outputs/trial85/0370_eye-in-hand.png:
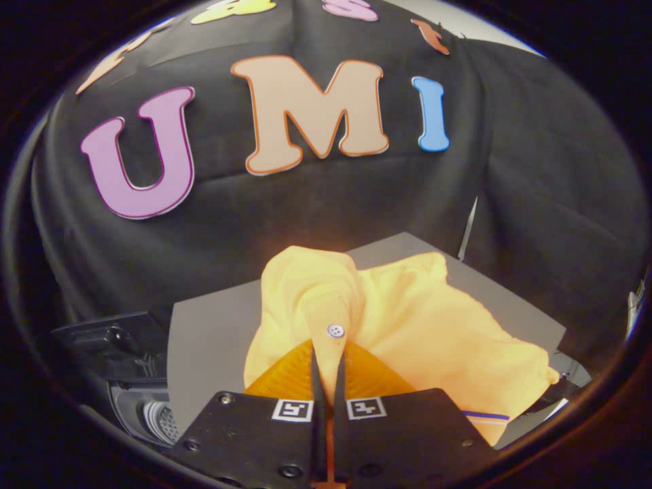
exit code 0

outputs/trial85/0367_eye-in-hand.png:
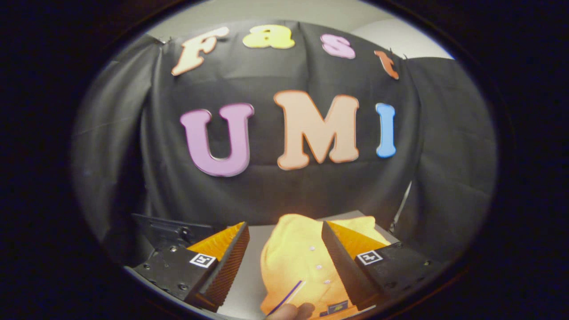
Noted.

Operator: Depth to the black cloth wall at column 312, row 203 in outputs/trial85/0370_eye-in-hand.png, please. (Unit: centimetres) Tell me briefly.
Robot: 50.8cm, roughly.
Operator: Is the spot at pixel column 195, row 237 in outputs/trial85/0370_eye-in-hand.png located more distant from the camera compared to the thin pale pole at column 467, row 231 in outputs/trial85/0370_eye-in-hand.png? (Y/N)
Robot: N
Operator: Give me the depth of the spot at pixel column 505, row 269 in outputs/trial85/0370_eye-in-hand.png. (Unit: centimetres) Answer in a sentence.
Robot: It's roughly 71.9cm from the lens.
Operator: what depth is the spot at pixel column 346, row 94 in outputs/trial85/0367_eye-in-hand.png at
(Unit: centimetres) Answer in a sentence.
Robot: It's about 49.1cm away.
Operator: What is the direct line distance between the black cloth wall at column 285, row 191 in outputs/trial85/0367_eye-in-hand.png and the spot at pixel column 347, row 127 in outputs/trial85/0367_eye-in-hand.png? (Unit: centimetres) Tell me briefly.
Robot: 38.0cm
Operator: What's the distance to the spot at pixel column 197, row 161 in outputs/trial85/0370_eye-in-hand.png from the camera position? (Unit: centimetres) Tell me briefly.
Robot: 36.5cm, roughly.
